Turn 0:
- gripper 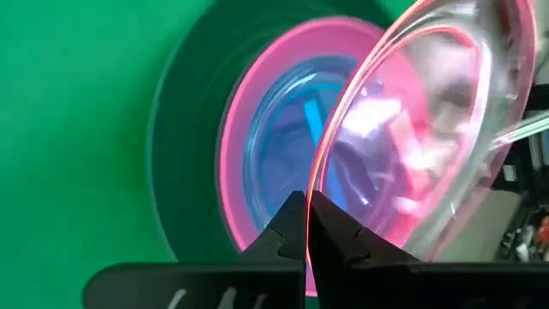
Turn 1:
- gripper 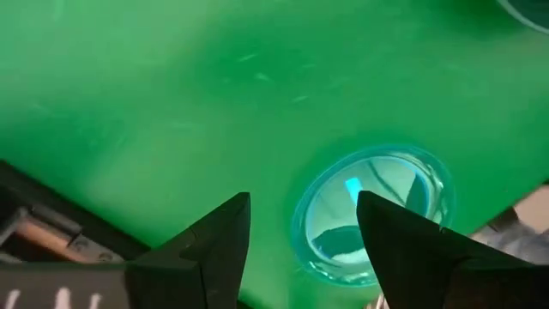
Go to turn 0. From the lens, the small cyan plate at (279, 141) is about 192 mm away.
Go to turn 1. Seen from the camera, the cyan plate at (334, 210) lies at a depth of 272 mm.
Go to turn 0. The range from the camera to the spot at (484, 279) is 35 mm.
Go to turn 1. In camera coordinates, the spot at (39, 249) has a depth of 216 mm.
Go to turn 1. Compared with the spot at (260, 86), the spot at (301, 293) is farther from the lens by 103 mm.
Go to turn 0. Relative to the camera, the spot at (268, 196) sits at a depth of 193 mm.
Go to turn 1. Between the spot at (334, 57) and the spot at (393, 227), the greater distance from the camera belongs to the spot at (334, 57).
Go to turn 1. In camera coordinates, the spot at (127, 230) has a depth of 243 mm.
